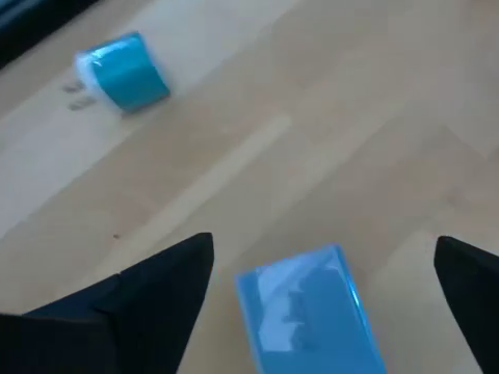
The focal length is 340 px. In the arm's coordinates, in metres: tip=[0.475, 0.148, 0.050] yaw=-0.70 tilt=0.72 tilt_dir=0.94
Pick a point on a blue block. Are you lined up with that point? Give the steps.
Blue block: at (305, 318)
Where the gripper would land if lowered vertically: (320, 259)
Error right in the image: about -0.007 m
Error up in the image: about -0.021 m
Image right, in the arm's axes = (cos(yaw), sin(yaw)) = (cos(-0.70), sin(-0.70)) = (0.765, -0.644)
Image up, in the arm's axes = (-sin(yaw), cos(yaw)) = (0.644, 0.765)
Move = error right * image right + error up * image up = -0.007 * (0.765, -0.644) + (-0.021) * (0.644, 0.765) = (-0.019, -0.012) m
Target = tip + move = (0.475, 0.148) + (-0.019, -0.012) = (0.456, 0.136) m
Length of the move = sqrt((-0.019)^2 + (-0.012)^2) = 0.022 m
Lined up (within 0.02 m)? 0.022 >= 0.02, so no
